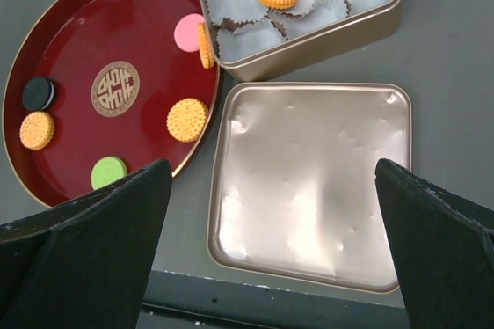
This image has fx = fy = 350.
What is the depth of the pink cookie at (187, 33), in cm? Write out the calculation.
True size ≈ 4.4 cm
Endpoints: (184, 50), (191, 14)
Size in the image = √((191 - 184)² + (50 - 14)²) = 37 px
Depth = focal length · true size / size in the image = 350 · 4.4 / 37 = 41.6 cm
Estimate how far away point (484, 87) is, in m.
0.311
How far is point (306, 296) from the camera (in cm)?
32.2
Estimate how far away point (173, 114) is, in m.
0.375
